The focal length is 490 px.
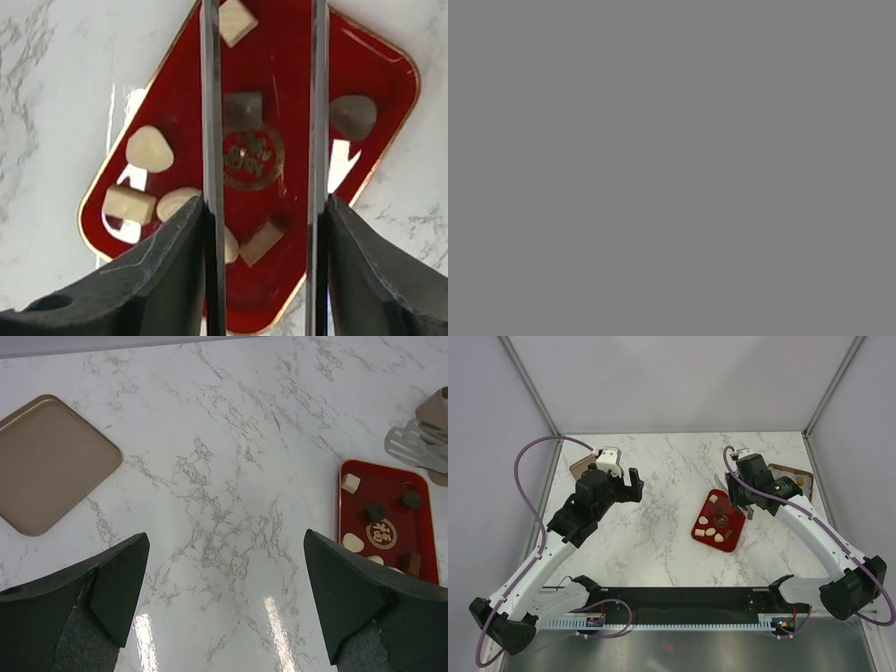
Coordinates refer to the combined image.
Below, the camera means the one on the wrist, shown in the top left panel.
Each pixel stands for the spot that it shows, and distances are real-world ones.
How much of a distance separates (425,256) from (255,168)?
0.472ft

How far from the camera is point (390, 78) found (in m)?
0.339

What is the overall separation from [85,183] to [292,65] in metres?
0.182

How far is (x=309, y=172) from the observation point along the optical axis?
35.3cm

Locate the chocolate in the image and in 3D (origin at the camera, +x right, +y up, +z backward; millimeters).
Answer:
(149,148), at (-52, 14, -356)

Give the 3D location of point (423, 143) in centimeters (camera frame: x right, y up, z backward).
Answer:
(14.6, 1.8, -34.7)

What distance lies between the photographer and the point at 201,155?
0.369m

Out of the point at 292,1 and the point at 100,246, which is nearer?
the point at 292,1

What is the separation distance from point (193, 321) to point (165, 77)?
0.847ft

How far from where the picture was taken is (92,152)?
0.385m

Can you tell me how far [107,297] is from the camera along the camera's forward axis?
3.15 inches

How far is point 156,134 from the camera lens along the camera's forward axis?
0.355 metres

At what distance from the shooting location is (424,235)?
356 mm

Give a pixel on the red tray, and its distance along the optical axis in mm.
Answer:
(274, 51), 352 mm

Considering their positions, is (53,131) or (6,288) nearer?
(53,131)

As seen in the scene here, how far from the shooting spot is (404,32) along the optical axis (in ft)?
1.106

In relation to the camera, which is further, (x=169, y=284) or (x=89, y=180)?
(x=89, y=180)

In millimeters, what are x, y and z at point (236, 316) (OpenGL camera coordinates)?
(10, -112, -378)

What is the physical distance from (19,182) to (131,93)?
0.114m
